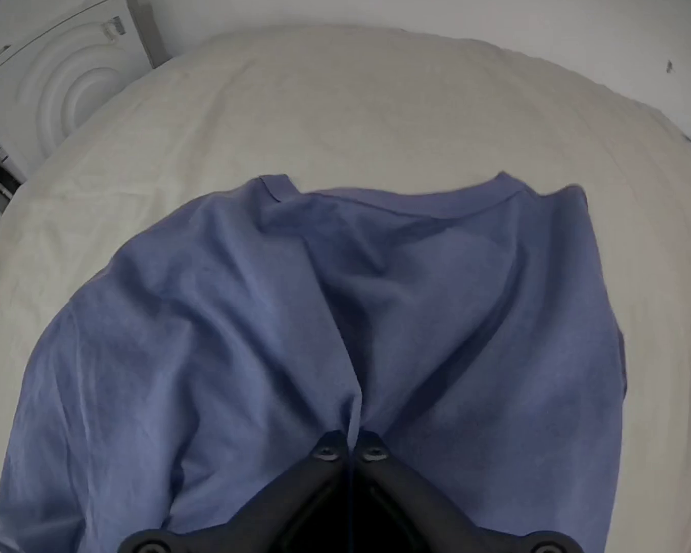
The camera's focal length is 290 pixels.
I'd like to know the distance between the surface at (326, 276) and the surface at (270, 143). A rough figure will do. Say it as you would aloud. six inches
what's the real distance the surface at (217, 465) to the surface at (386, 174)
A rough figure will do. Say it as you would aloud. eight inches
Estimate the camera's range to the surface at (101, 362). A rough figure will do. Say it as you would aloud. five inches
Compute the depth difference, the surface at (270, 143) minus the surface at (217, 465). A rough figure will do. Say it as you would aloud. five inches
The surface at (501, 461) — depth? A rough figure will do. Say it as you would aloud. four inches
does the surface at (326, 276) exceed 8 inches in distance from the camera no
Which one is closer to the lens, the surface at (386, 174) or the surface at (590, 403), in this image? the surface at (590, 403)
